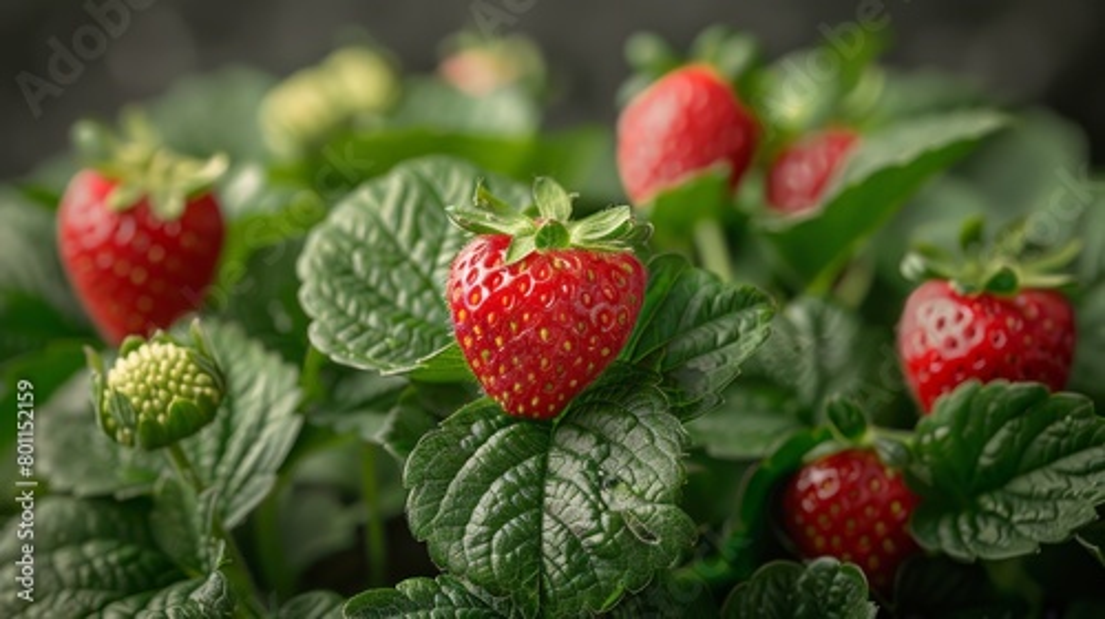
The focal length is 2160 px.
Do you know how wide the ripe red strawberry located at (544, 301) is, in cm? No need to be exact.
3 cm.

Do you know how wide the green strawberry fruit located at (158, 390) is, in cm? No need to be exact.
2 cm.

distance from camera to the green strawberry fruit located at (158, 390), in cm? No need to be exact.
39 cm.

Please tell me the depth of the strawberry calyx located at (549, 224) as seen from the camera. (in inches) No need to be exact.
14 in.

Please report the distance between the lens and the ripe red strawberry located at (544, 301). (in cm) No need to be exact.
36 cm.

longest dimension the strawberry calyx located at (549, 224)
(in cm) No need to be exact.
3 cm.

